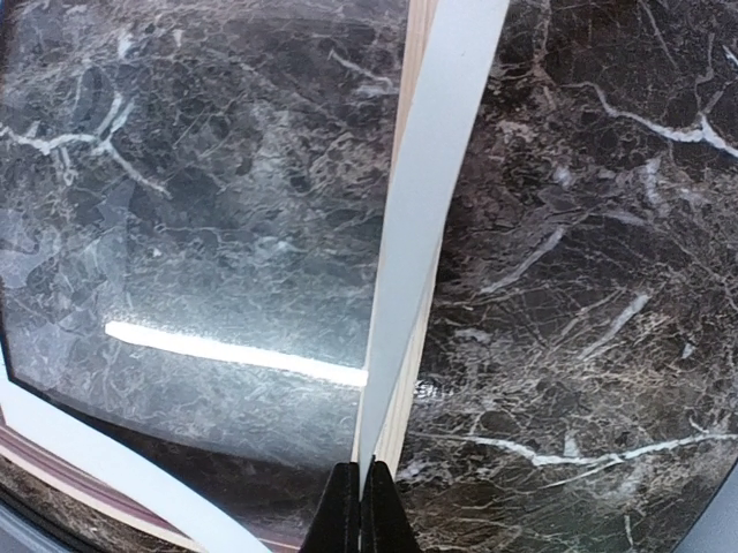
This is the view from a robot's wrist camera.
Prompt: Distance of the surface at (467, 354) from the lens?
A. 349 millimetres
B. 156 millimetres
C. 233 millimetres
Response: B. 156 millimetres

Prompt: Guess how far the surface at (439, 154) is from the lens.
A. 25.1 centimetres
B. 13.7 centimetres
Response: B. 13.7 centimetres

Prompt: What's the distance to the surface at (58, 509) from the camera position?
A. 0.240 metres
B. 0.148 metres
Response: A. 0.240 metres

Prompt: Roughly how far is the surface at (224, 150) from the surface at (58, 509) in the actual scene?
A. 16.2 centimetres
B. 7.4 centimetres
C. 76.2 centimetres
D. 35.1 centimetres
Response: D. 35.1 centimetres

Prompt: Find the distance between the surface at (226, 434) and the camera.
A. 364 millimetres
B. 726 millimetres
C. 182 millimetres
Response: C. 182 millimetres

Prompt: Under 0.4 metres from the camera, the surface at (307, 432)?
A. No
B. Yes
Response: B. Yes

